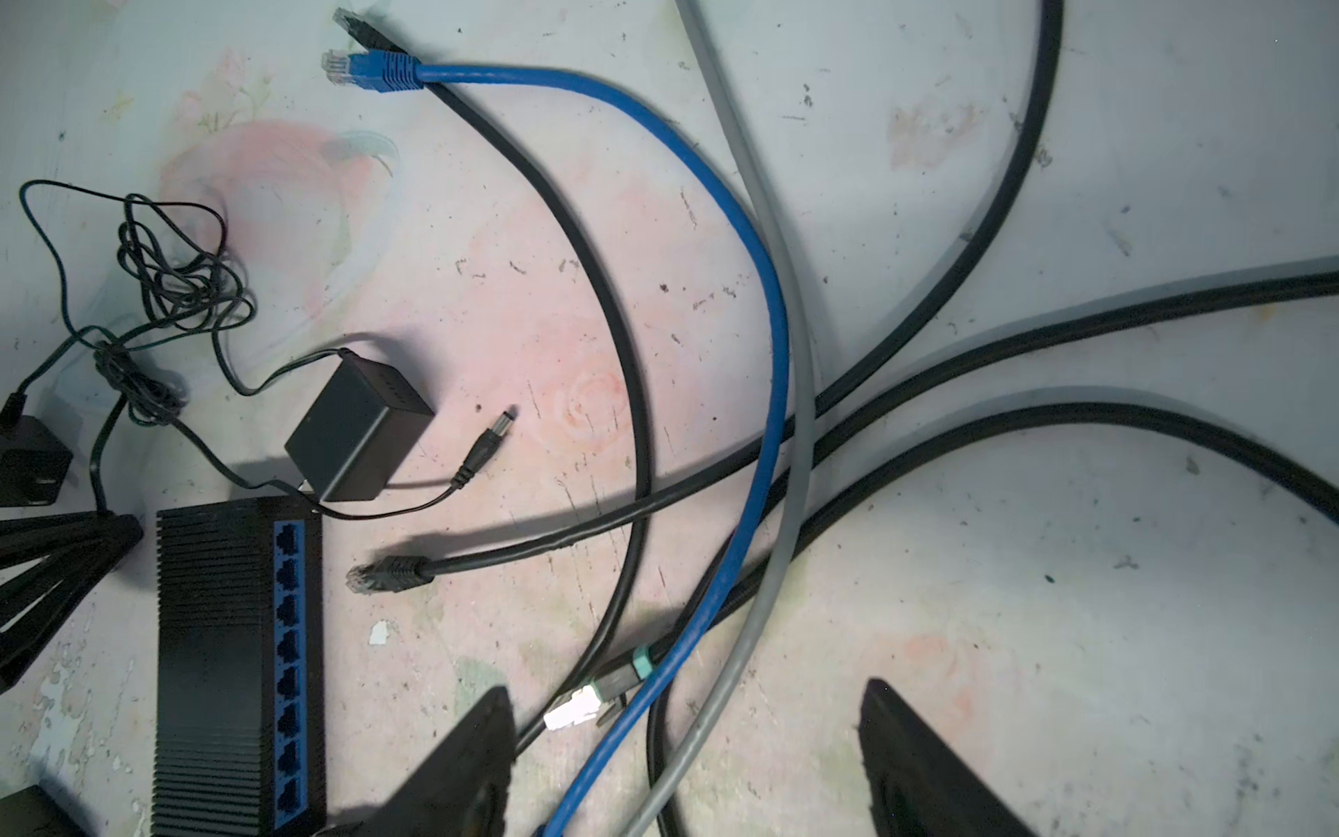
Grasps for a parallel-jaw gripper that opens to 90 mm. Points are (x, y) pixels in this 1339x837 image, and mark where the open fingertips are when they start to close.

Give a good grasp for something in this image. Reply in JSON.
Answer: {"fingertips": [[353, 537], [386, 343]]}

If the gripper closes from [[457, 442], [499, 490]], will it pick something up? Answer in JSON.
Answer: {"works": true}

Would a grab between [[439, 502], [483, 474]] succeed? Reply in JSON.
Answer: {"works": false, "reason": "too_narrow"}

